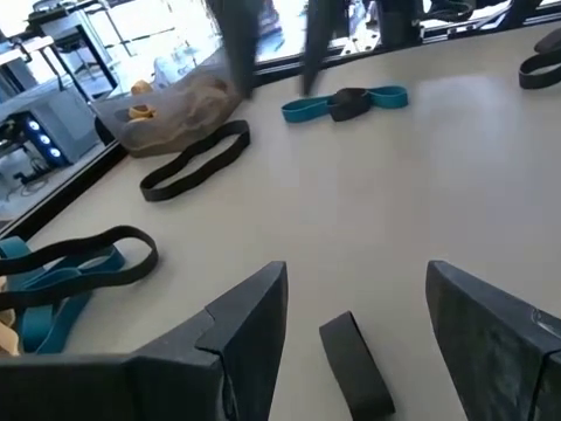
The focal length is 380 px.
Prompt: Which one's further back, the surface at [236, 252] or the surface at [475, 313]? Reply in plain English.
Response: The surface at [236, 252] is deeper.

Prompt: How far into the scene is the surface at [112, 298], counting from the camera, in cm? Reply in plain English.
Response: Depth: 30.3 centimetres.

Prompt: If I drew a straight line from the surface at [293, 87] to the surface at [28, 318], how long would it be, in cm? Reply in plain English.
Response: About 42.3 centimetres.

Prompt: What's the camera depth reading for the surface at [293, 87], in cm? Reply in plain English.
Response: The camera is 55.6 centimetres from the surface at [293, 87].

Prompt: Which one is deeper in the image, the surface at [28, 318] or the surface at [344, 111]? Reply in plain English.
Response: The more distant is the surface at [344, 111].

